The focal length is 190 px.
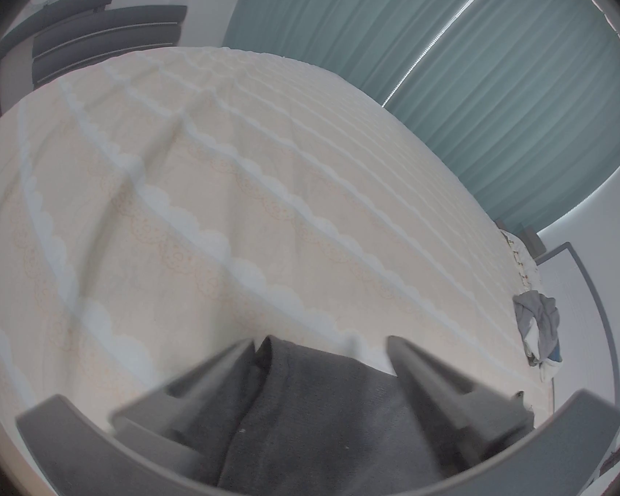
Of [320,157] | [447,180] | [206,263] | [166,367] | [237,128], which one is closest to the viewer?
[166,367]

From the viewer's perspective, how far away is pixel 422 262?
215 mm

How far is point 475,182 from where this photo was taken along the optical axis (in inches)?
43.49

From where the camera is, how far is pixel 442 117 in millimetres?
962

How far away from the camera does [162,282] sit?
0.090 m

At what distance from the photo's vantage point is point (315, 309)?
0.411 feet

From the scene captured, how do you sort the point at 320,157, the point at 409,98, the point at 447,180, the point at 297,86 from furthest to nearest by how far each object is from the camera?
1. the point at 409,98
2. the point at 447,180
3. the point at 297,86
4. the point at 320,157

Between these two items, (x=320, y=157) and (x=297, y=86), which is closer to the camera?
(x=320, y=157)

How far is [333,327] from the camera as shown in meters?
0.124

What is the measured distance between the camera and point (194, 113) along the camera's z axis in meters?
0.162

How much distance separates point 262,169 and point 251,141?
0.046 metres

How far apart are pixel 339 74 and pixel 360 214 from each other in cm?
156.1

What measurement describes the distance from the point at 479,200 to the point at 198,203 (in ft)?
5.982

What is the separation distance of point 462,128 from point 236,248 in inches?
63.02

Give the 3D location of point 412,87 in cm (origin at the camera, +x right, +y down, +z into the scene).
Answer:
(68.4, -110.4, 93.6)

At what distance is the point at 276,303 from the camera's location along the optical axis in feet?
0.379

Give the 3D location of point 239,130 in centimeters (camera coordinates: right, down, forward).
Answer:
(-7.9, -12.9, 18.2)

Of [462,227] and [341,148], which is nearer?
[341,148]

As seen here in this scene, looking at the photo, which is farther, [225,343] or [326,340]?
[326,340]

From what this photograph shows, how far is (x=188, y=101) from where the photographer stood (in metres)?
0.169

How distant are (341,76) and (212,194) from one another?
1.614 meters

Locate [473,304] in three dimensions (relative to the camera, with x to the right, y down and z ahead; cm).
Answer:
(26.2, 9.2, 23.6)

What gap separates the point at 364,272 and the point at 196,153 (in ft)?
0.595
